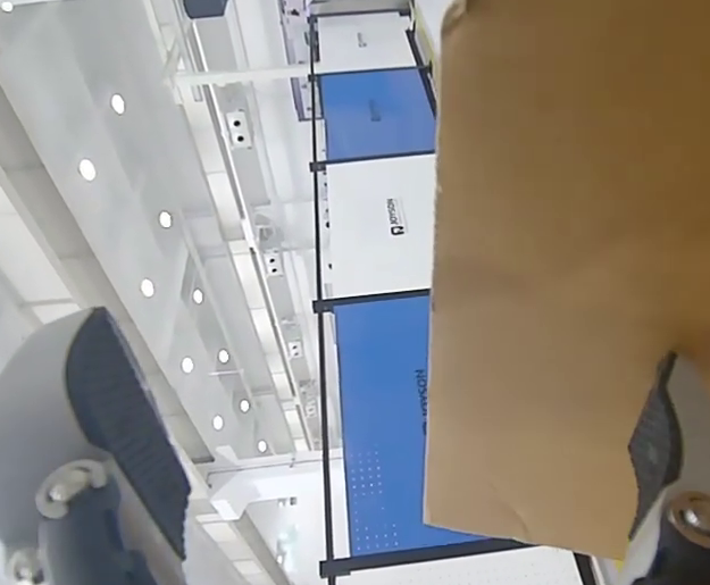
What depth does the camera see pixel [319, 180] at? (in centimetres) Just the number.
389.0
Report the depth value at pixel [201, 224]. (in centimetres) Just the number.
1062.1
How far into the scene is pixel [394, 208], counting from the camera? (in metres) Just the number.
3.619
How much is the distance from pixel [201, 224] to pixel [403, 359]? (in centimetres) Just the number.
859.2
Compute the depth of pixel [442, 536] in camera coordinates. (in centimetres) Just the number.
218.7
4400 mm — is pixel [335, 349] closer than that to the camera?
yes
